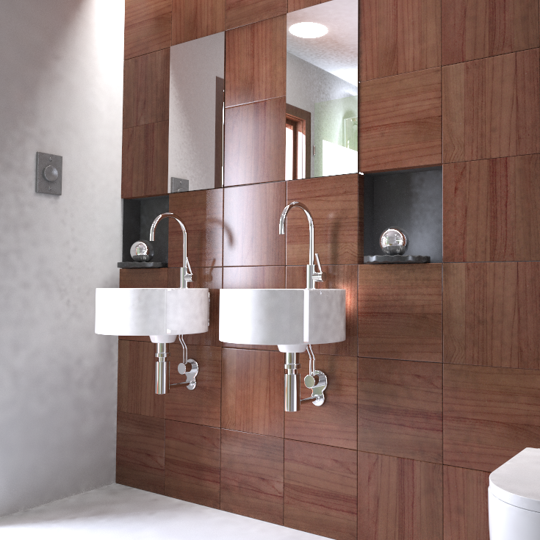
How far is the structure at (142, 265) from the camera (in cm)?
285.3
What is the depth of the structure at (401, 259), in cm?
217.0
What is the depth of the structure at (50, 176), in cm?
264.9
